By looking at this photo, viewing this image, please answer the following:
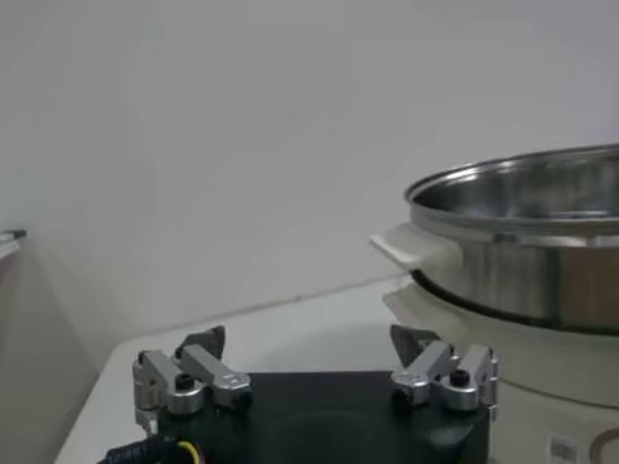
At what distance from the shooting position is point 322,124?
687mm

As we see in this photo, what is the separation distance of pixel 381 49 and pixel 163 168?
1.314ft

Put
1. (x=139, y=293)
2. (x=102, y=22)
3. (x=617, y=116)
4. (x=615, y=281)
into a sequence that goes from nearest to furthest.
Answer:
(x=615, y=281) < (x=102, y=22) < (x=139, y=293) < (x=617, y=116)

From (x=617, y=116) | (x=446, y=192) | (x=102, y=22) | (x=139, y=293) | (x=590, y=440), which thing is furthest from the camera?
(x=617, y=116)

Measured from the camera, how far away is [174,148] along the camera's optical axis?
0.645 meters

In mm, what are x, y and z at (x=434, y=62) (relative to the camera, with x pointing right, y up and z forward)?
(207, 283, 703)

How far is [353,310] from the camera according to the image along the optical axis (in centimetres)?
67.3

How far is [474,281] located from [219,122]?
48.2 cm

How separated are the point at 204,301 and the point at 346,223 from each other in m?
0.283

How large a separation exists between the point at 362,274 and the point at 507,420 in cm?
45.4

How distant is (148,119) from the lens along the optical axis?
62.6 cm

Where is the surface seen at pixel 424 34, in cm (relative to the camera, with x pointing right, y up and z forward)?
(18.7, 32.3, 68.9)

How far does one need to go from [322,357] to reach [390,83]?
0.451m

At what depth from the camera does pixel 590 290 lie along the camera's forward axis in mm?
255

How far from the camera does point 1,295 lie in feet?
2.085

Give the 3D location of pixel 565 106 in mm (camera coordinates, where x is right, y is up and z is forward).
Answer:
(463, 227, 773)

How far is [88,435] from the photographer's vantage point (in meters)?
0.464

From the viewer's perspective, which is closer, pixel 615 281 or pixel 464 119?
pixel 615 281

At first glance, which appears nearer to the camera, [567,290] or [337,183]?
[567,290]

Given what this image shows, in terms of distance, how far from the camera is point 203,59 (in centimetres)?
62.4

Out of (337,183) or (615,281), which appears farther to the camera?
(337,183)

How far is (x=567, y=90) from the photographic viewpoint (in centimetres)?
76.7

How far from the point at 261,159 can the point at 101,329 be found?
39.7 cm
